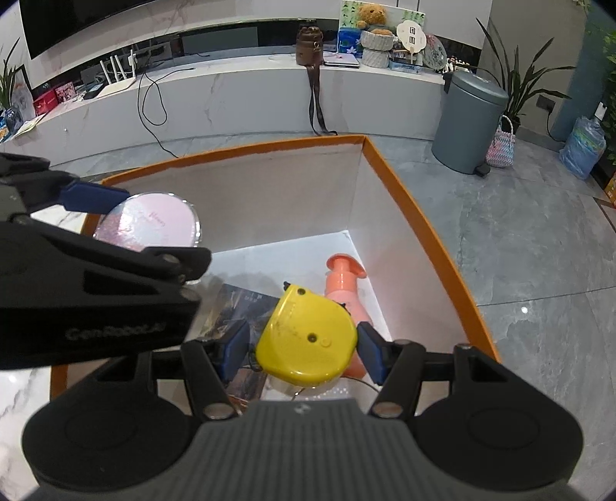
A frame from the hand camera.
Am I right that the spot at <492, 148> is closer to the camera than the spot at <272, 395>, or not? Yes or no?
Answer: No
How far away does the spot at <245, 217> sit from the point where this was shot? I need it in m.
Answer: About 0.25 m
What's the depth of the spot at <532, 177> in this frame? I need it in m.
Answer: About 1.11 m
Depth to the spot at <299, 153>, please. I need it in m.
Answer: About 0.21 m
